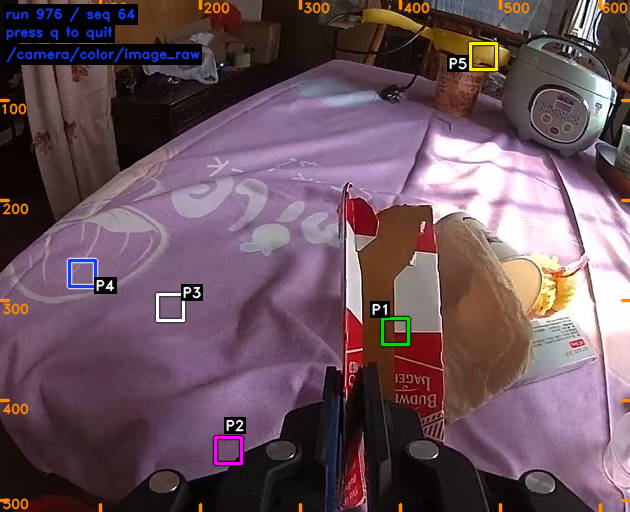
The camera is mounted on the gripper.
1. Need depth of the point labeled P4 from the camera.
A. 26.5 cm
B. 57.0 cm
A
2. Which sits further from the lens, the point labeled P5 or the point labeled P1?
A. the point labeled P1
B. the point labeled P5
B
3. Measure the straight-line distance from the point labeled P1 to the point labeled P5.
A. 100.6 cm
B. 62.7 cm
B
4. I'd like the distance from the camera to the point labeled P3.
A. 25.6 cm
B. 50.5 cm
A
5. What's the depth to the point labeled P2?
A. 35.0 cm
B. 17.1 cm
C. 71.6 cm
B
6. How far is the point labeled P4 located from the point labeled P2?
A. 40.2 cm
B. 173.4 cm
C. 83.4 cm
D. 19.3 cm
D
